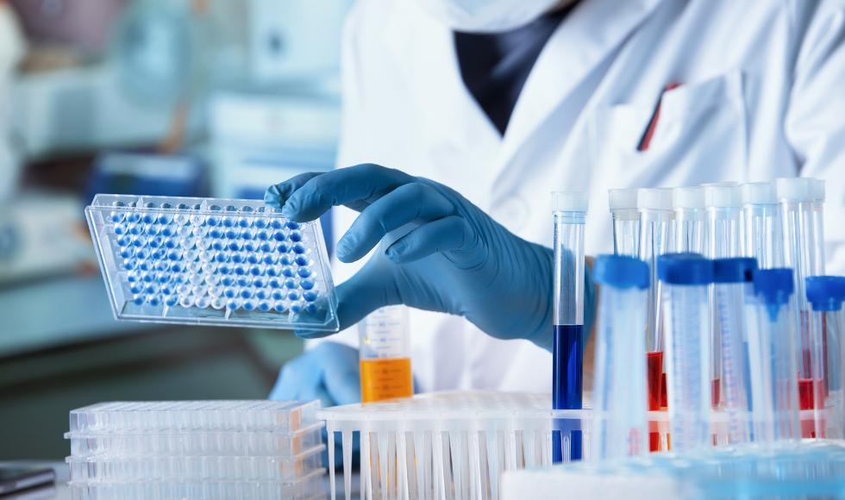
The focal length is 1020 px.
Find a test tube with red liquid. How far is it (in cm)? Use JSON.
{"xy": [649, 253], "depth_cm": 50.4}
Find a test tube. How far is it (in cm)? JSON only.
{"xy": [567, 310], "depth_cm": 52.6}
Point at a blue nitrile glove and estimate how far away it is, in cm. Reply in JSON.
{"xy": [429, 252], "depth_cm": 52.4}
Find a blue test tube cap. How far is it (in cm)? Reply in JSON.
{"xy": [621, 271], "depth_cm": 42.3}
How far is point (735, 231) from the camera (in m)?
0.497
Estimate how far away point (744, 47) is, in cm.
73.8
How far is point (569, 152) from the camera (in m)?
0.762
